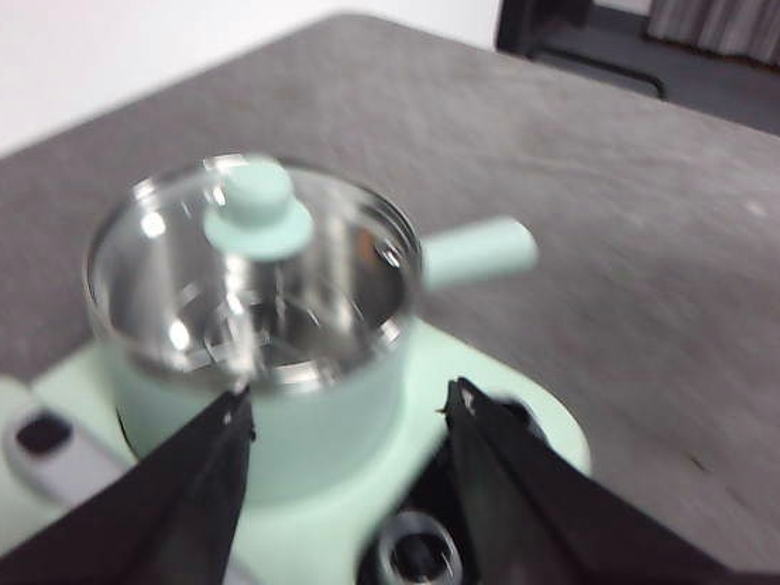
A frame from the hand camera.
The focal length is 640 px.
What's the depth to the round mint-green knob at column 258, row 224?
A: 18.2 inches
B: 6.9 inches
C: 11.2 inches
D: 29.5 inches
-> C
Tell me if the tool tip is pointed at the round mint-green knob at column 258, row 224 with no more than 0.8 inches of miss.
A: No
B: Yes
-> A
